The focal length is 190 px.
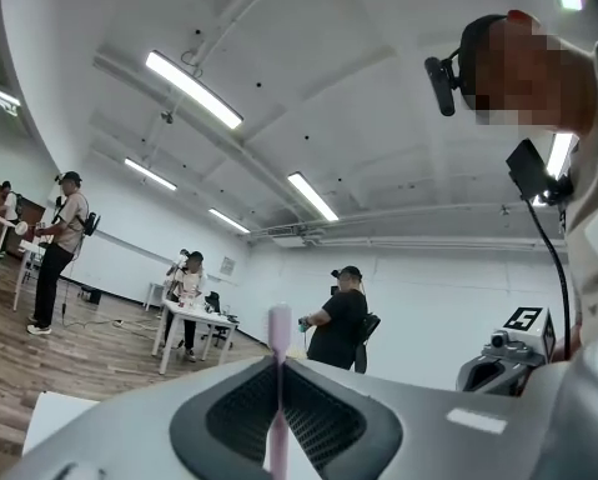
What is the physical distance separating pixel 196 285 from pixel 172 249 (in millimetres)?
3099

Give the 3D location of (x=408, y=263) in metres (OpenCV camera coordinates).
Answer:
(2.187, 0.406, 3.512)

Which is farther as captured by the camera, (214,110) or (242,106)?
(242,106)

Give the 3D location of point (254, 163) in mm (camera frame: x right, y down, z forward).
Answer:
(-807, -1449, 3388)

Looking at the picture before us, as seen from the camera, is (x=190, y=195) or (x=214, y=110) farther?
(x=190, y=195)

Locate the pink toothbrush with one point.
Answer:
(279, 451)

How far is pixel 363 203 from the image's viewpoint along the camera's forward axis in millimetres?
4048

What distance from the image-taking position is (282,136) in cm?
302.9

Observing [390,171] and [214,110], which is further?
[390,171]

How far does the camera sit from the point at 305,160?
11.229 ft

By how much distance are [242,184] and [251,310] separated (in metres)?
3.638

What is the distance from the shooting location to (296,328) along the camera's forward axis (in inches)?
166.58

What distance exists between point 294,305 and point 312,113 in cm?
406.2

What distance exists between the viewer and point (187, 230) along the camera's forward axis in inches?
197.58

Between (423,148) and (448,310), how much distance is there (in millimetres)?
2659

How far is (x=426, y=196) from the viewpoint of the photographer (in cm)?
345.3

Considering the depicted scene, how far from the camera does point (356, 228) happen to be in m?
4.425

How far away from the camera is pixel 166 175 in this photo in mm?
3824
